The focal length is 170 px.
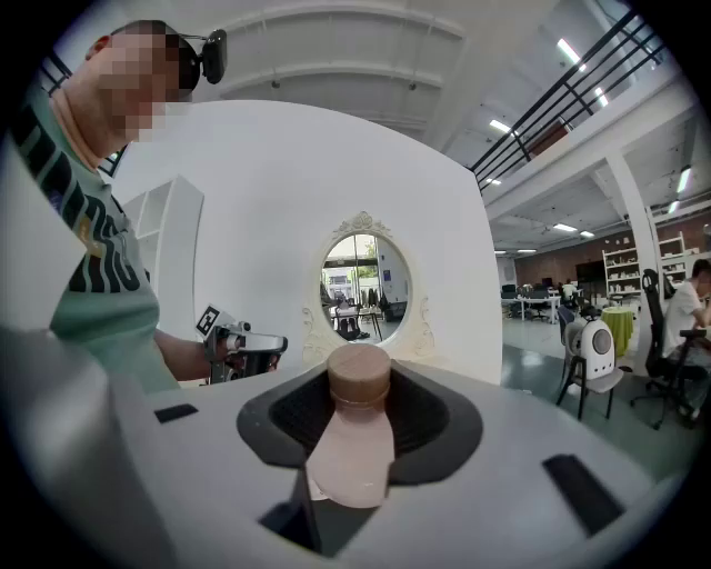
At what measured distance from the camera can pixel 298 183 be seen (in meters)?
0.800

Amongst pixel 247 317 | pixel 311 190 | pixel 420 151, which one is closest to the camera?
pixel 247 317

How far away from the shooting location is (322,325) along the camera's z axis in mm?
768

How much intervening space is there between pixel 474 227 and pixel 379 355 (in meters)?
1.192

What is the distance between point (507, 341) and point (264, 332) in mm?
4882

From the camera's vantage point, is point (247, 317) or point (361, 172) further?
point (361, 172)

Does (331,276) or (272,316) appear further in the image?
(331,276)

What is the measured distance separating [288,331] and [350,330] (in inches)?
11.98

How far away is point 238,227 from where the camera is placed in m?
0.737

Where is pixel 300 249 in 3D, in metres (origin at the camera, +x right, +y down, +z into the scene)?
(-0.277, -0.153, 0.775)

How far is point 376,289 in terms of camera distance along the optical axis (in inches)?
34.25

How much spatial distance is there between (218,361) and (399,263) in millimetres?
838

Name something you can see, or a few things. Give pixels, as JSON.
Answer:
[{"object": "bottle", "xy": [357, 439]}]

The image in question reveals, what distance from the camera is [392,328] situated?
85.3cm

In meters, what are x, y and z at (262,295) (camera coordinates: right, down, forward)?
(-0.450, 0.066, 0.730)

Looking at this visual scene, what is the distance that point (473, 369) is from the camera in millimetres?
844

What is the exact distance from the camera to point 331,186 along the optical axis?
0.824 metres

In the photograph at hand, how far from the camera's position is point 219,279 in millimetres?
702
